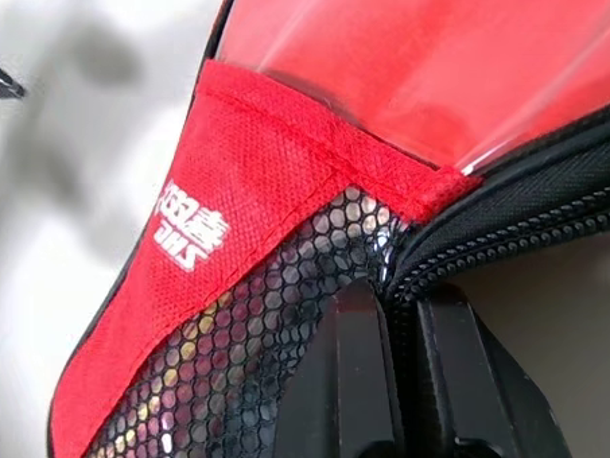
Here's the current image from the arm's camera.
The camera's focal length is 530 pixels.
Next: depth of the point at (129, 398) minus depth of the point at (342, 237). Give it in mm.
24
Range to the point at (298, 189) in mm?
106
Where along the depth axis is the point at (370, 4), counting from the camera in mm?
115
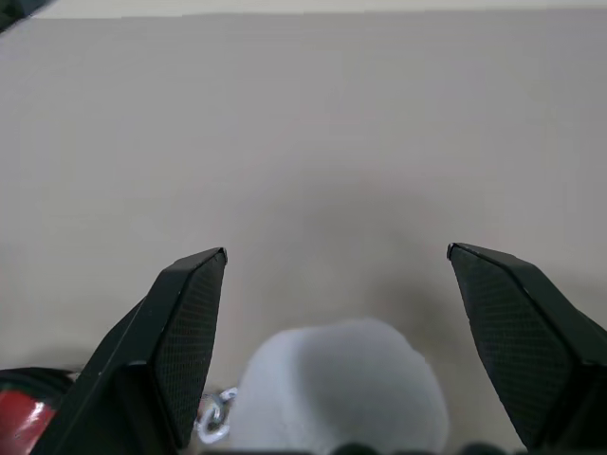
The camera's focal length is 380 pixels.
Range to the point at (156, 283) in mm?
76
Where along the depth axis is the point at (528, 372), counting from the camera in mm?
70
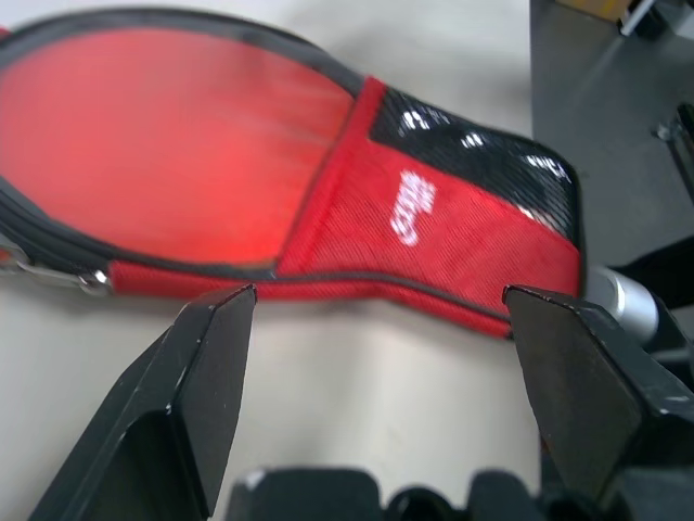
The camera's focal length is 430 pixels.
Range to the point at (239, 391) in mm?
88
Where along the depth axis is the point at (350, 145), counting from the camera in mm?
203
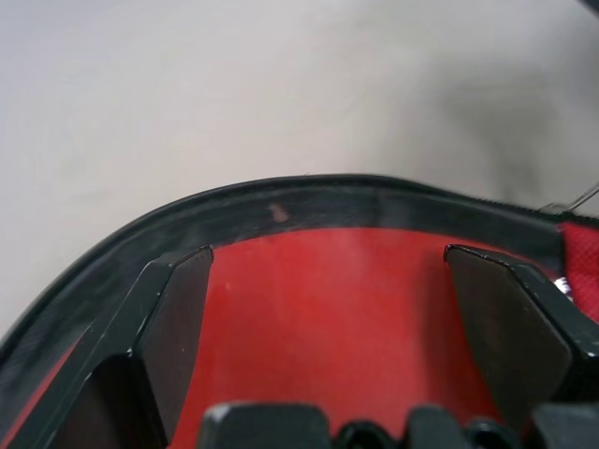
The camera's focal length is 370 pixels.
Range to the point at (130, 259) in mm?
115
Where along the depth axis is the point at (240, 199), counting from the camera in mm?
125
